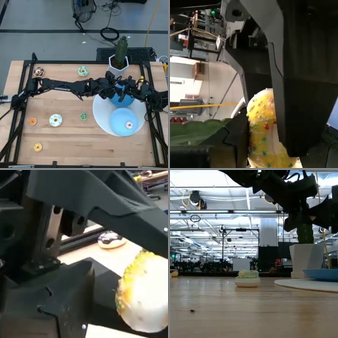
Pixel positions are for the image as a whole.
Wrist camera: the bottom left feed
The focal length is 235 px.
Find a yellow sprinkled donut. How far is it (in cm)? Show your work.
Pixel: (150, 291)
Endpoints: (132, 329), (165, 258)
Size in pixels = sqrt((165 - 132)**2 + (329 - 258)**2) = 78 px
Actual size ~ 3.0 cm
Distance from the camera = focal length * actual size / size in pixels = 235 * 3.0 / 78 = 9.0 cm
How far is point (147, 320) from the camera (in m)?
0.087
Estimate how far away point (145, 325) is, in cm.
8.8
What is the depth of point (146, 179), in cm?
239.8
